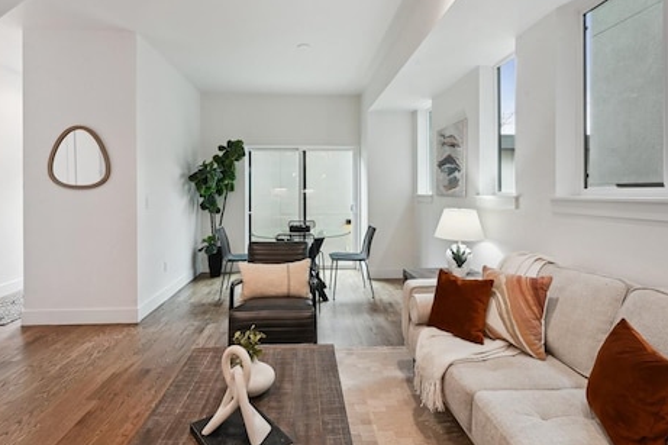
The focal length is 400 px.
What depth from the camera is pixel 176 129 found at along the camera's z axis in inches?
195

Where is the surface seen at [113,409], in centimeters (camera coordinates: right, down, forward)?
(-131, 110, 243)

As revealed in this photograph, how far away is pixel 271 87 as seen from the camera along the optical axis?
19.1ft

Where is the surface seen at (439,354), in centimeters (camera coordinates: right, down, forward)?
(54, 66, 210)

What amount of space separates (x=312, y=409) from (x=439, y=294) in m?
1.14

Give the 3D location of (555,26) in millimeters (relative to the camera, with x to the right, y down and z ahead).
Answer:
(1386, -1229, 2399)

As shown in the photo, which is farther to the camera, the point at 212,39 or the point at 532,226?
the point at 212,39

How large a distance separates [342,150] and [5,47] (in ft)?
14.5

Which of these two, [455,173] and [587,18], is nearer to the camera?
[587,18]

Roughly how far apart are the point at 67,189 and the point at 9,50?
6.18 feet

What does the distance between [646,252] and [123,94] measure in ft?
13.7

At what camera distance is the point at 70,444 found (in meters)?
2.10

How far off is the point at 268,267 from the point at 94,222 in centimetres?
188

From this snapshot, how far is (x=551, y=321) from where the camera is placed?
6.89 feet

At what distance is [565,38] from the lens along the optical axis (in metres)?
2.40

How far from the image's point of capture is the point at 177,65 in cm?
473

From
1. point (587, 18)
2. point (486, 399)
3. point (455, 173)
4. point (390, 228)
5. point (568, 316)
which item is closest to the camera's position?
point (486, 399)

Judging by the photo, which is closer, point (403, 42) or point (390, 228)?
point (403, 42)

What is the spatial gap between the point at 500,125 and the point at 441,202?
1.31m

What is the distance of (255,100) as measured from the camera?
20.4 feet

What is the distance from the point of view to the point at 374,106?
5.18m

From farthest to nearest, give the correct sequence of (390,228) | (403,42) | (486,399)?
(390,228) > (403,42) > (486,399)

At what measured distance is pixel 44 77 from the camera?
3611 millimetres
